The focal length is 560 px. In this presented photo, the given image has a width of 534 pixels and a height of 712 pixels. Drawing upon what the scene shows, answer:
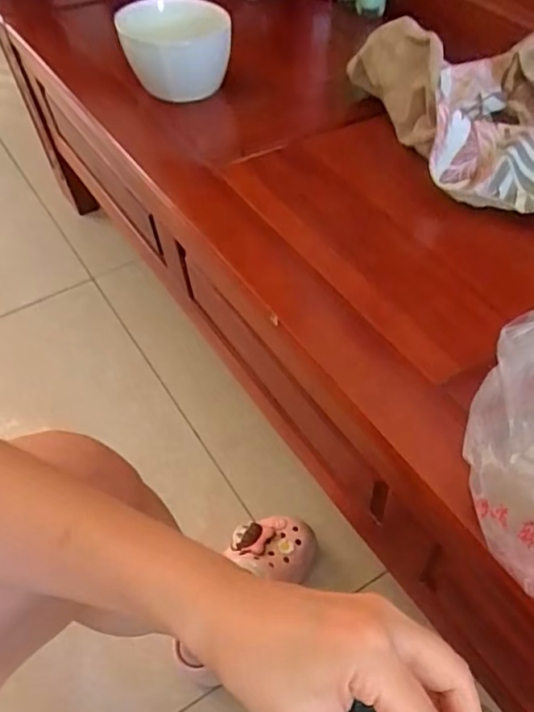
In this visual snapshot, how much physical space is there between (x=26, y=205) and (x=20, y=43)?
0.552 m

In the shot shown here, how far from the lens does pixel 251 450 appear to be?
35.70 inches

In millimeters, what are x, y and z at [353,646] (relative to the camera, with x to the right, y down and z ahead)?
(33, 110, 193)

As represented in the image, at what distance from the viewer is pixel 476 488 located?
32.3cm

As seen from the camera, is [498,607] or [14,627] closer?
[14,627]

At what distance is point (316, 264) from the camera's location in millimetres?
574

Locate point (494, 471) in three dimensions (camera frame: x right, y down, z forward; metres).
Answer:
(0.129, 0.068, 0.300)

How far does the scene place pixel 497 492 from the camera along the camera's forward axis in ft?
0.983

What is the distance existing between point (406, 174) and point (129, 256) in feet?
2.381

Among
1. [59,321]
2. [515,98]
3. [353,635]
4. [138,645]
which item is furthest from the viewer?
[59,321]

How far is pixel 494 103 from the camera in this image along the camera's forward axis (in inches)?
30.40

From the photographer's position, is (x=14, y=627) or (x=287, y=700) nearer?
(x=287, y=700)

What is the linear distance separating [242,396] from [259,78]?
0.452m

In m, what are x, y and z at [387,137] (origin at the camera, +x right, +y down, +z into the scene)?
(0.153, -0.253, 0.728)

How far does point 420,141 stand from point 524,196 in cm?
14.7

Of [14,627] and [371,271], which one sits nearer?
[14,627]

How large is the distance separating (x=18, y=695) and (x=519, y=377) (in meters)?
0.704

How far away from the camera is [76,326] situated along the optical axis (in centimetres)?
110.0

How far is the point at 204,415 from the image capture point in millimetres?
979

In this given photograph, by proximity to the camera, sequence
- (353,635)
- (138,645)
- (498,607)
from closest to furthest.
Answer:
(353,635) → (498,607) → (138,645)

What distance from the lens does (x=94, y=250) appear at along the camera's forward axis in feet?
4.407

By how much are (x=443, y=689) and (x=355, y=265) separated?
1.431ft

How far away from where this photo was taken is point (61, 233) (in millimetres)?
1394
